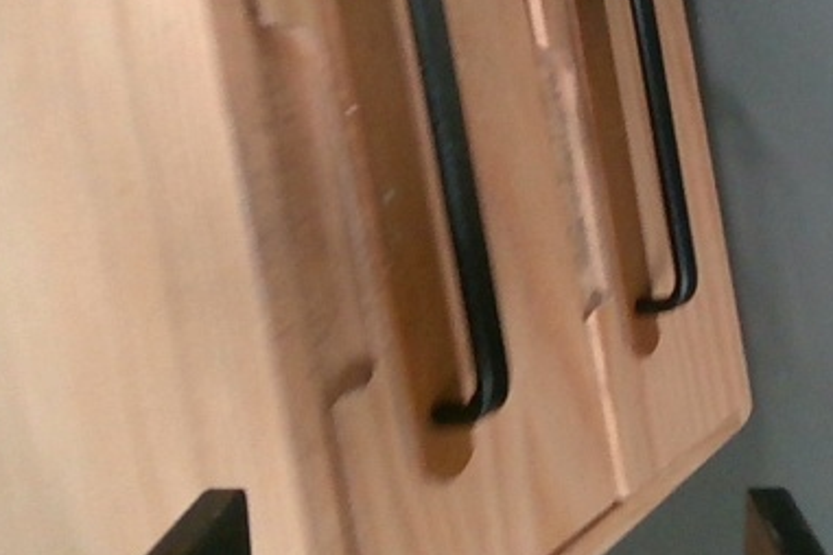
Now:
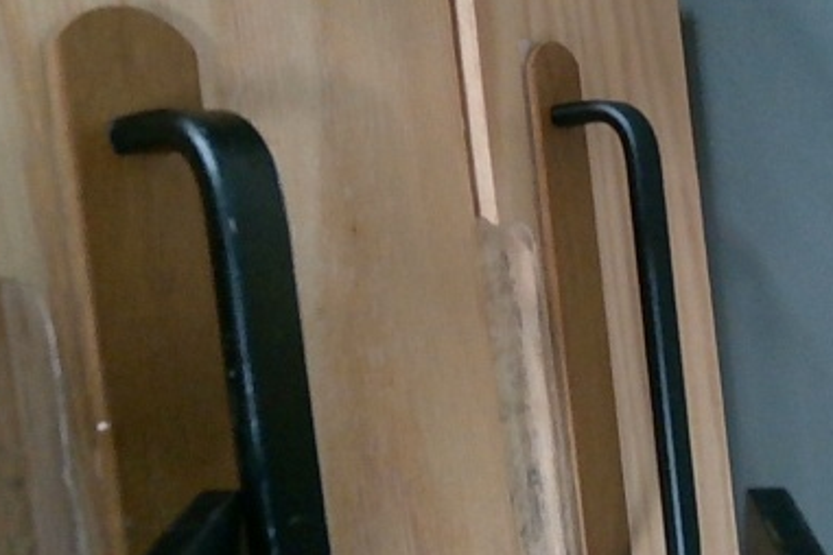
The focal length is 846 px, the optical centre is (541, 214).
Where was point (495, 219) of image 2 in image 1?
[546, 47]
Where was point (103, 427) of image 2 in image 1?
[351, 111]
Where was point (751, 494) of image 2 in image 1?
on the gripper
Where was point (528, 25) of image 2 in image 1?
out of view
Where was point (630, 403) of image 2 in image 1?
[646, 185]
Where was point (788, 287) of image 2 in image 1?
[764, 123]
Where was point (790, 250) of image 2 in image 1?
[764, 94]
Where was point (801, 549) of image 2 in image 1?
on the gripper
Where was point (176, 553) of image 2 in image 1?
on the gripper
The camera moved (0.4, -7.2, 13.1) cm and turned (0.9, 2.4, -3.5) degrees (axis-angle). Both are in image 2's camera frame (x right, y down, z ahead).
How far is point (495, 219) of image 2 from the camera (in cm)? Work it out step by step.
Match in image 1: (546, 47)
Lens distortion: small
Without the rotation = (546, 47) rotated by (-0.9, -2.4, 3.5) degrees = (520, 60)
Shift in y = 60 - 219 = -159 px
Pixels from centre = 60 - 214 = -154 px
Depth = (focal length · move down - pixels from centre · move ahead) / shift = (846 · (-7.2) - (-154) · 13.1) / (-159) = (-6091.2 - (-2017.4)) / (-159) = -4073.8 / (-159) = 25.6 cm
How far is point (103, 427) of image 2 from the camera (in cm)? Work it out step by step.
Match in image 1: (351, 111)
Lens distortion: small
Without the rotation = (351, 111) rotated by (-0.9, -2.4, 3.5) degrees = (320, 111)
Shift in y = 111 - 427 = -316 px
Pixels from centre = 111 - 214 = -103 px
Depth = (focal length · move down - pixels from centre · move ahead) / shift = (846 · (-7.2) - (-103) · 13.1) / (-316) = (-6091.2 - (-1349.3)) / (-316) = -4741.9 / (-316) = 15.0 cm
